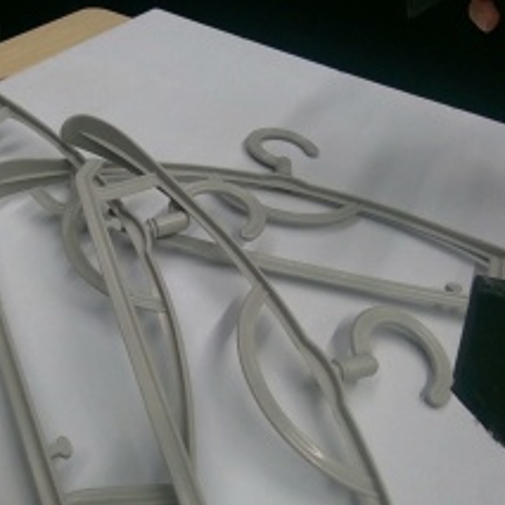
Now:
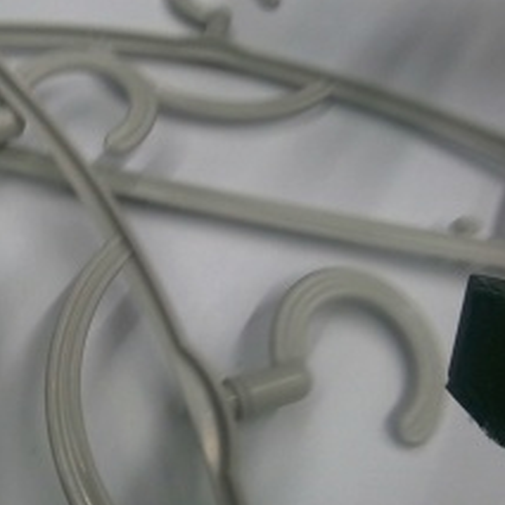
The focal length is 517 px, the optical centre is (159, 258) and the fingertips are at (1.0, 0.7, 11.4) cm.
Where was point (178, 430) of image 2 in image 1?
[305, 392]
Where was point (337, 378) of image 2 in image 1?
[388, 370]
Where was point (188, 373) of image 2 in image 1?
[311, 356]
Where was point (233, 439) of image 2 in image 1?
[342, 390]
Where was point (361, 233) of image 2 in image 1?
[393, 289]
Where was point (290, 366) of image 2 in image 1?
[365, 356]
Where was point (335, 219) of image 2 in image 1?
[376, 280]
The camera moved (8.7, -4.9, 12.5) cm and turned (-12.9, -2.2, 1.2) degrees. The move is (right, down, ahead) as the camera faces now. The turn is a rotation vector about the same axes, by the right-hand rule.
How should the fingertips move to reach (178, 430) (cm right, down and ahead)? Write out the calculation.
In image 1: (305, 392)
Lens distortion: small
Corrected for the turn = (305, 392) rotated by (12.9, 2.2, -1.2) degrees = (323, 270)
Parallax in y = 270 − 430 = -160 px
Pixels from centre = 270 − 258 = 12 px
Depth = (focal length × move down − pixels from centre × move ahead) ÷ parallax = (517 × (-4.9) − 12 × 12.5) ÷ (-160) = (-2533.3 − 150) ÷ (-160) = -2683.3 ÷ (-160) = 16.8 cm
Right of the camera = (x − centre x) × depth ÷ focal length = (178 − 159) × 16.8 ÷ 517 = 0.6 cm
Down from the camera = (y − centre y) × depth ÷ focal length = (430 − 258) × 16.8 ÷ 517 = 5.6 cm
From the fingertips = (right, down, depth) − fingertips = (0.6, 5.6, 16.8) − (1.0, 0.7, 11.4) = (-0.4, 4.9, 5.4) cm
If I closed now, would that point be between the fingertips? no
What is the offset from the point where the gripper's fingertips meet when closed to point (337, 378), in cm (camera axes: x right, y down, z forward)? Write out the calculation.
In image 1: (388, 370)
Lens distortion: small
Corrected for the turn = (388, 370) rotated by (12.9, 2.2, -1.2) degrees = (408, 248)
Parallax in y = 248 − 378 = -130 px
Pixels from centre = 248 − 258 = -10 px
Depth = (focal length × move down − pixels from centre × move ahead) ÷ parallax = (517 × (-4.9) − (-10) × 12.5) ÷ (-130) = (-2533.3 − (-125)) ÷ (-130) = -2408.3 ÷ (-130) = 18.5 cm
Right of the camera = (x − centre x) × depth ÷ focal length = (337 − 159) × 18.5 ÷ 517 = 6.4 cm
Down from the camera = (y − centre y) × depth ÷ focal length = (378 − 258) × 18.5 ÷ 517 = 4.3 cm
From the fingertips = (right, down, depth) − fingertips = (6.4, 4.3, 18.5) − (1.0, 0.7, 11.4) = (5.4, 3.6, 7.1) cm
If I closed now, would that point be between the fingertips? no
